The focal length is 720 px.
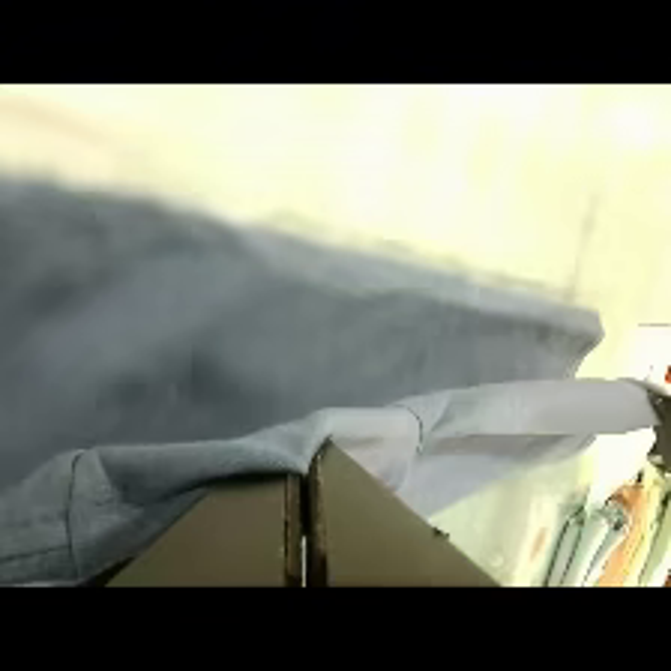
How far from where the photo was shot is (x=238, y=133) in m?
0.255

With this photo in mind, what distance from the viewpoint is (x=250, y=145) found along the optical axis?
10.30 inches

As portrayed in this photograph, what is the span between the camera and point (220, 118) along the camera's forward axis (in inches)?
9.74

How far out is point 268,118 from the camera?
26.5 cm

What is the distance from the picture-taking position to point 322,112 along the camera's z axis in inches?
11.32

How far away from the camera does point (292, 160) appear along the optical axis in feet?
0.922

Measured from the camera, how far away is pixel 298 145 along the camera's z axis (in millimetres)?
281
